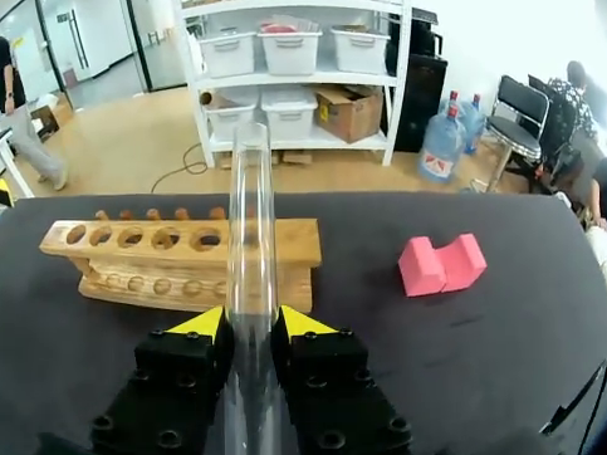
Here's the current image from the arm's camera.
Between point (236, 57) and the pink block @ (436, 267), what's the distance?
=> I'd say 1.301 m.
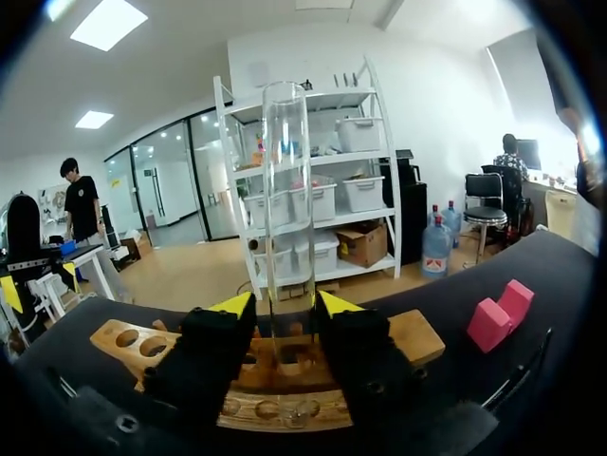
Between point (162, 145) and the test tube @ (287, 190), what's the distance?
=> I'd say 4.278 m.
